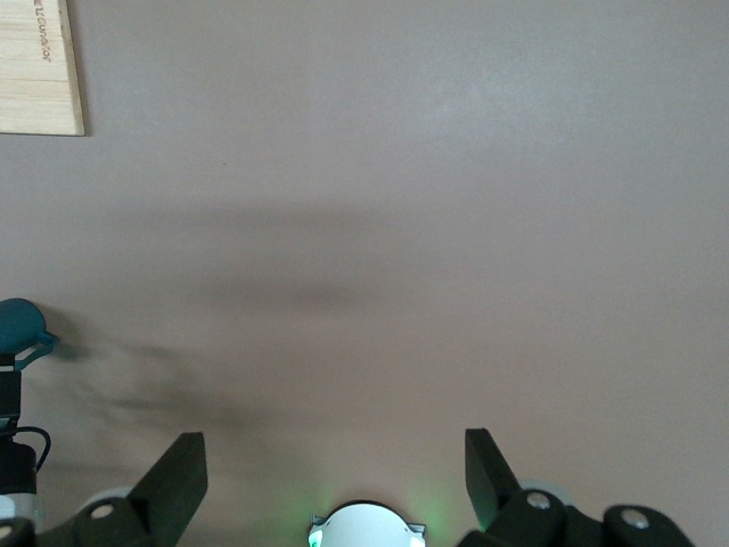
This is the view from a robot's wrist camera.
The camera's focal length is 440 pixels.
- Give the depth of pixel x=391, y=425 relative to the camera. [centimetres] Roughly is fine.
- 65 centimetres or so.
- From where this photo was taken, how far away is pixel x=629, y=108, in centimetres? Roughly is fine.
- Looks like 51 centimetres.
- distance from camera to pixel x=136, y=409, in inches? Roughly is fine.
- About 26 inches.
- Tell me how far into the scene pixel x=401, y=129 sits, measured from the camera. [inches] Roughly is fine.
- The depth is 21 inches.
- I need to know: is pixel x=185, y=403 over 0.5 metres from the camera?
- yes
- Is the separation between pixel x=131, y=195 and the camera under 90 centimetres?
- yes
